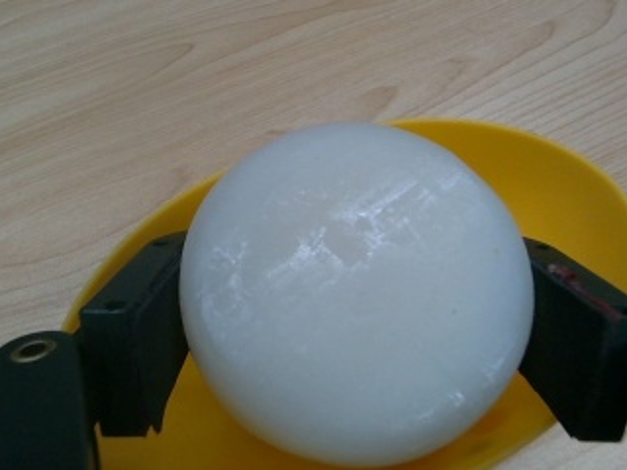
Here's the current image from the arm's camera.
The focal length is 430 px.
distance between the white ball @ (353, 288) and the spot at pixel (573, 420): 44 mm
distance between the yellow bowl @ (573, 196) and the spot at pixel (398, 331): 64 mm
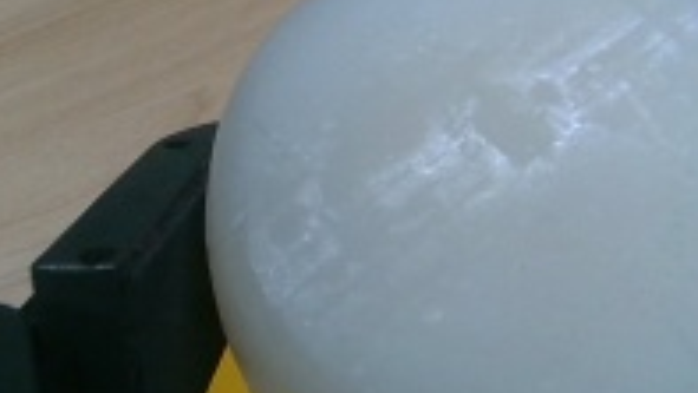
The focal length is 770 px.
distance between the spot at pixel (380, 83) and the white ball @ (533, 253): 21 mm
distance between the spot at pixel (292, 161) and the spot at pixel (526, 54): 24 mm
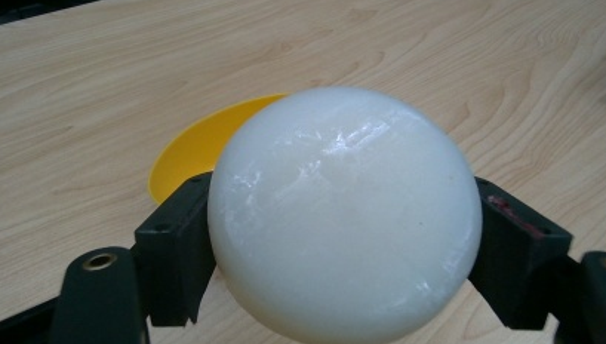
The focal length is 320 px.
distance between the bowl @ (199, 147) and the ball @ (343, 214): 148 mm
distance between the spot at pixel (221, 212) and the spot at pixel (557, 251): 71 mm
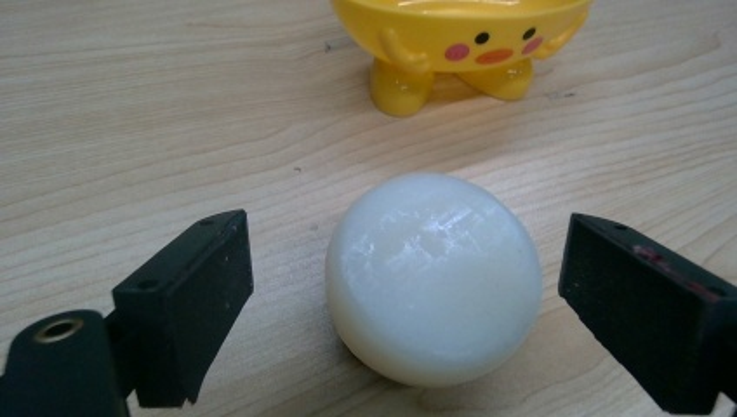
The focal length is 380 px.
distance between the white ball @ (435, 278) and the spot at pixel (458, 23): 98 mm
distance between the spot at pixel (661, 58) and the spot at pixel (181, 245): 290 mm
